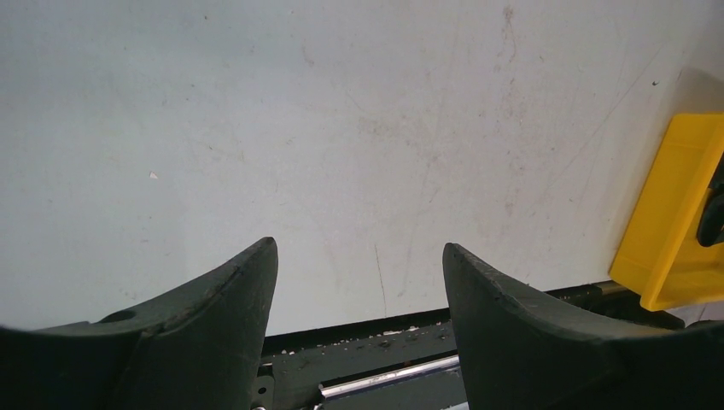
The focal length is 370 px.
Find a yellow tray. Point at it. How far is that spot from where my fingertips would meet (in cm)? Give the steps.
Where the fingertips would meet: pixel (358, 249), depth ~ 14.9 cm
Yellow tray: pixel (664, 266), depth ~ 42.1 cm
Forward = object depth - fingertip depth = 42.1 - 14.9 = 27.2 cm
Right of the fingertips ~ 35.0 cm
Down from the fingertips ~ 5.3 cm
Total distance = sqrt(forward**2 + right**2 + down**2) = sqrt(27.2**2 + 35.0**2 + 5.3**2) = 44.6 cm
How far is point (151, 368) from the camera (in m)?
0.061
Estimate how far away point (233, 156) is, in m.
0.230
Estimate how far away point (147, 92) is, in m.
0.198
